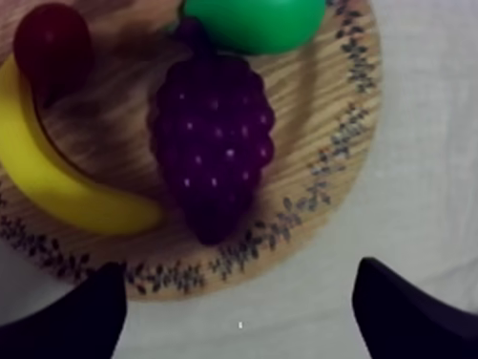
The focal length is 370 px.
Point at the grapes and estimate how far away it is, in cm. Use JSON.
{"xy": [213, 143], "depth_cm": 20.3}
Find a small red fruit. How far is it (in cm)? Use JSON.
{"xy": [52, 43], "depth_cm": 18.3}
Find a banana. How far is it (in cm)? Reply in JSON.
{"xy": [47, 172], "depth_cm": 21.2}
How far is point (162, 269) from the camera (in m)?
0.26
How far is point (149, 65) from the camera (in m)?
0.24
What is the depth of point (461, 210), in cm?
29.7
